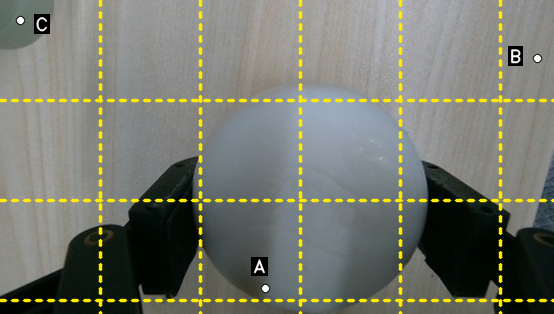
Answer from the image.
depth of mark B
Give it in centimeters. 11.5
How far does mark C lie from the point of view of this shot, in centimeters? 10.4
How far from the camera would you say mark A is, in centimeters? 7.4
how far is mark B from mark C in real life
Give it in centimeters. 20.1
